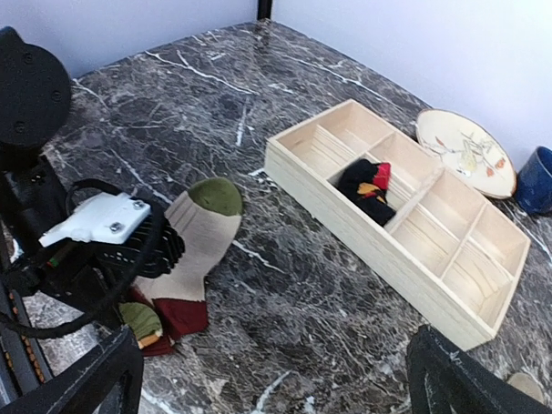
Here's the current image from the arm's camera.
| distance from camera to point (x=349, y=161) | 33.4 cm |
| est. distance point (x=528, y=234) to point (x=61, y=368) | 61.4 cm |
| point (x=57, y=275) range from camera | 16.5 cm |
